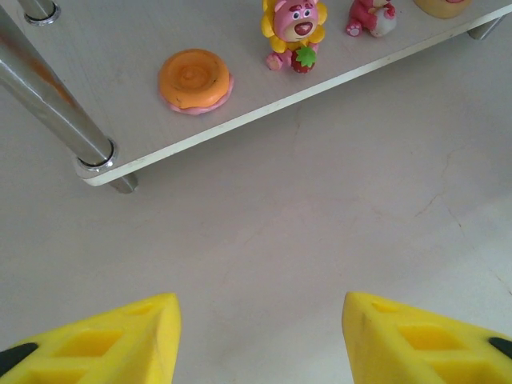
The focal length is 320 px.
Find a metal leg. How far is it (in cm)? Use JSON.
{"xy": [27, 76], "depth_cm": 15.4}
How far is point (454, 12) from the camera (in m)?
0.304
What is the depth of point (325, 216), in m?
0.304
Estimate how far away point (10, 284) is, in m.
0.269
